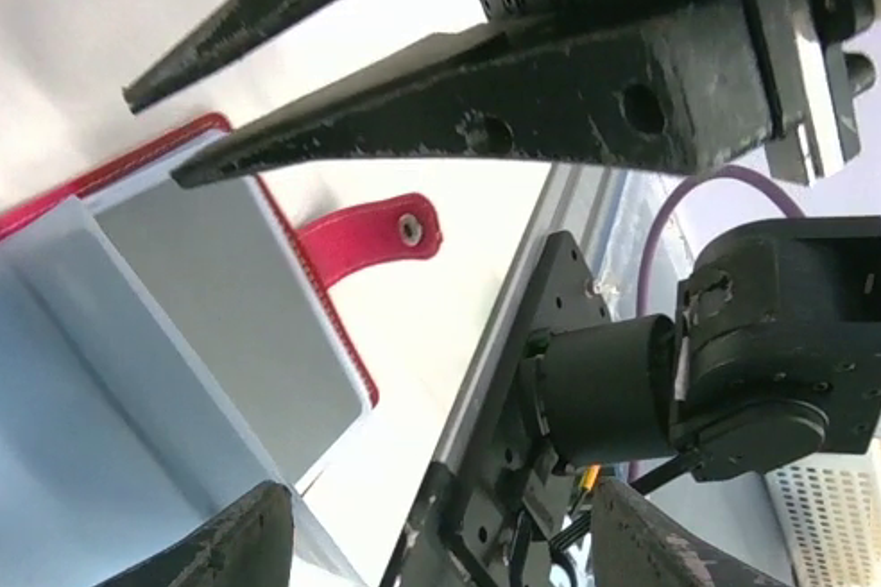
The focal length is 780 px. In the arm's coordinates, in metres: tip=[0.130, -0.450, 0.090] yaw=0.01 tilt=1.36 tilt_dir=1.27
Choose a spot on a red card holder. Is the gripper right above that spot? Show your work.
Red card holder: at (371, 235)
Where the gripper would land: (178, 534)
Error right in the image: about 0.044 m
Error up in the image: about 0.098 m
Image right, in the arm's axes = (cos(yaw), sin(yaw)) = (cos(0.01), sin(0.01)) = (1.000, 0.010)
Image up, in the arm's axes = (-sin(yaw), cos(yaw)) = (-0.010, 1.000)
Move = error right * image right + error up * image up = 0.044 * (1.000, 0.010) + 0.098 * (-0.010, 1.000) = (0.043, 0.098) m
Target = tip + move = (0.130, -0.450) + (0.043, 0.098) = (0.173, -0.352) m
Distance to move = sqrt(0.043^2 + 0.098^2) = 0.107 m
Lined up (within 0.02 m)? 0.107 >= 0.02, so no
